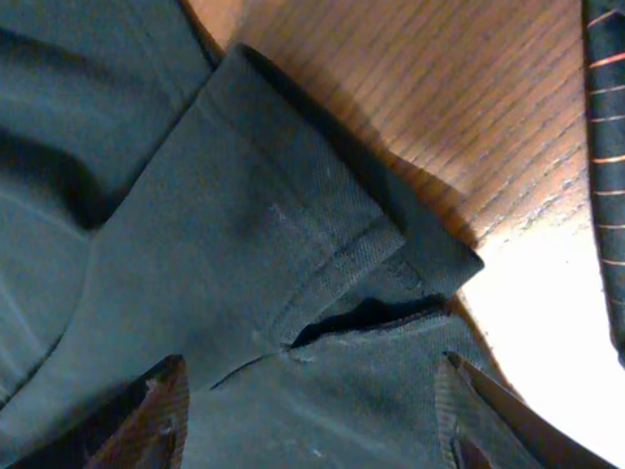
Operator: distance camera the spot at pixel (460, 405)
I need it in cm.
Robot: approximately 8.8 centimeters
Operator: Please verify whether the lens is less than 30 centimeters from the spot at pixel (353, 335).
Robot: yes
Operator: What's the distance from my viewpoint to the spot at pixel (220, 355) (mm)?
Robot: approximately 169 millimeters
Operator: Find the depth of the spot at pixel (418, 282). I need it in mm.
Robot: approximately 128 millimeters
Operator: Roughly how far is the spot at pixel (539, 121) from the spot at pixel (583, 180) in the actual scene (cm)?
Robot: approximately 1.9 centimeters
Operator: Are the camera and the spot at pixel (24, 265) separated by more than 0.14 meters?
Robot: yes
